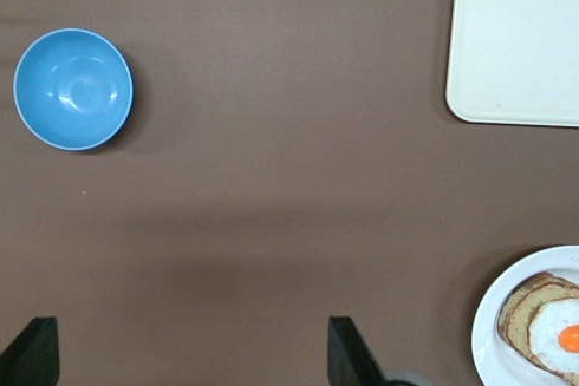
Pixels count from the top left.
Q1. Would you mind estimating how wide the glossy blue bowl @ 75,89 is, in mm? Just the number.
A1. 137

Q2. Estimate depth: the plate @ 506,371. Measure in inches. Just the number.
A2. 21.3

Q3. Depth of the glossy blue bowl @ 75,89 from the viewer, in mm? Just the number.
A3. 549

